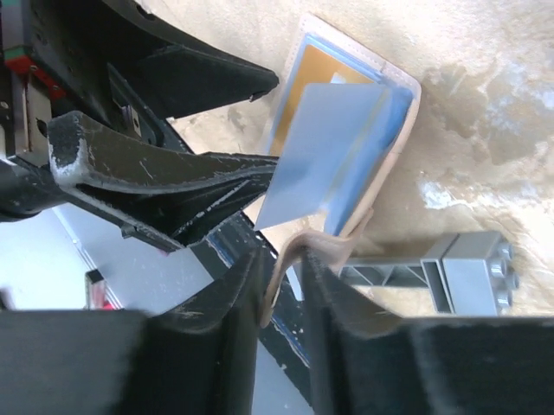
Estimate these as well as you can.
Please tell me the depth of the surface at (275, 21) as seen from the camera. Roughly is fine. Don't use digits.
two hundred twelve millimetres
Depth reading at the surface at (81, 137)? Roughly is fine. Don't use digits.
ninety-four millimetres
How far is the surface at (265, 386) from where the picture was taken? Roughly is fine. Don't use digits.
three hundred ninety-five millimetres
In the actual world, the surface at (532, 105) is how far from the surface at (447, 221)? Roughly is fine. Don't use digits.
sixty-nine millimetres
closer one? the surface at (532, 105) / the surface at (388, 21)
the surface at (532, 105)
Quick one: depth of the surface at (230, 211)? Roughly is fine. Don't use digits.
one hundred eighty-five millimetres
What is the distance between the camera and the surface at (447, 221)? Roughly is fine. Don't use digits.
one hundred eighty-six millimetres
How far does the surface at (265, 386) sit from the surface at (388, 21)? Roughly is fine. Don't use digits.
three hundred eighty-two millimetres
